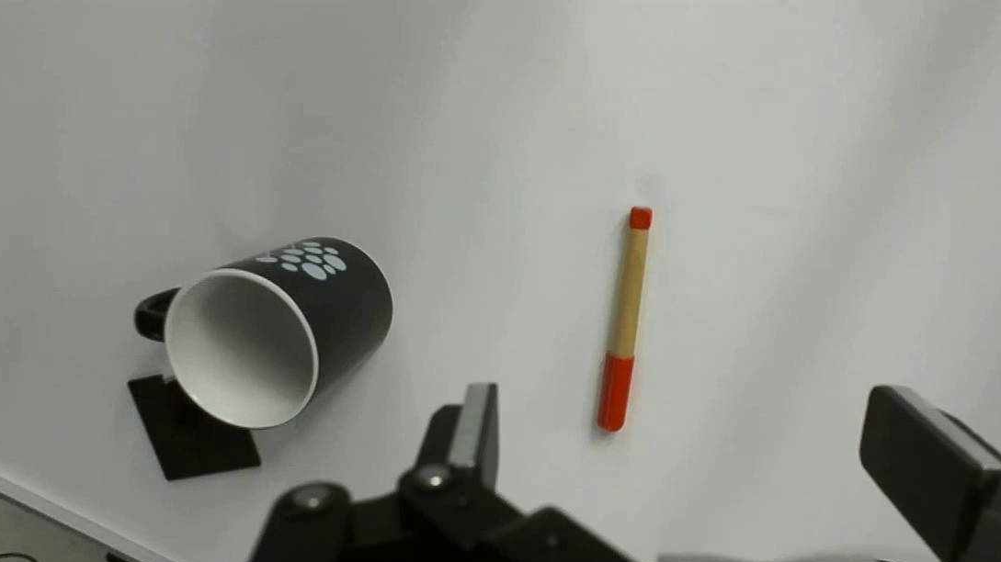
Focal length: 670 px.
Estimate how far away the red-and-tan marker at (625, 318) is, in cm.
40.9
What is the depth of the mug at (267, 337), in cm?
36.1
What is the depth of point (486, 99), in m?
0.39
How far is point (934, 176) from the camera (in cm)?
36.0
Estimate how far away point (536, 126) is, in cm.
38.5
